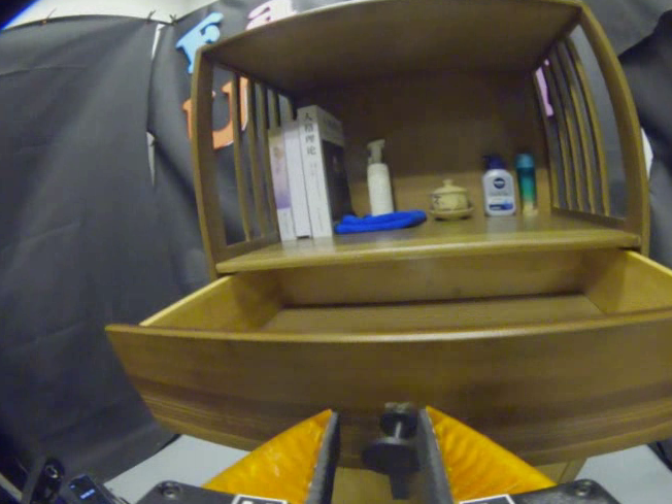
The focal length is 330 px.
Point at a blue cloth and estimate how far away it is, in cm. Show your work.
Location: (401, 219)
Opposite edges: (336, 225), (426, 218)
Size in pixels = sqrt((426 - 336)^2 + (225 - 218)^2) = 90 px
Actual size ≈ 16.1 cm
Distance from the camera = focal length * actual size / size in pixels = 330 * 16.1 / 90 = 59.0 cm
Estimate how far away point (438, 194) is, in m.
0.601
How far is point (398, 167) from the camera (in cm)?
64.4
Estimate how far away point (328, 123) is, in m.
0.558
